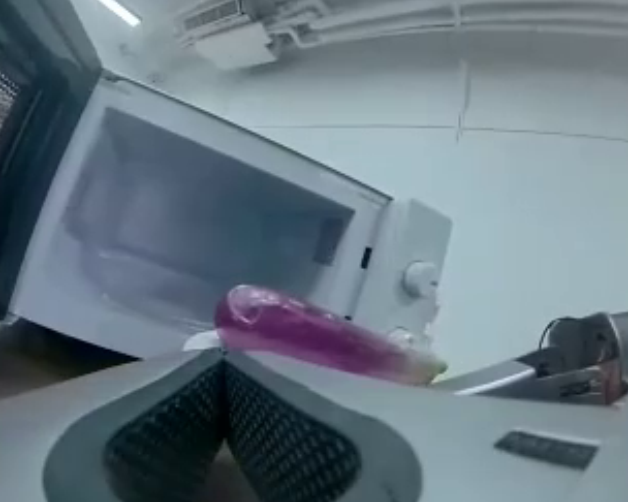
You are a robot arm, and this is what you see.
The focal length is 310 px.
How far does the surface at (56, 242) lie from the point of view of this shot?
It's 0.7 ft away.
Depth comparison between the eggplant at pixel (312, 333) and the surface at (102, 87): which is farther?
It would be the surface at (102, 87).
the camera and the surface at (184, 11) more than 3 ft apart?
Yes
How far is the surface at (54, 5) located from the eggplant at pixel (312, 333)?
I get 0.8 ft.
How far off is the surface at (387, 172) from whoever took this picture?
Its depth is about 7.3 ft.
Looking at this photo, what's the depth of the surface at (168, 9)?
Its depth is about 9.0 ft.
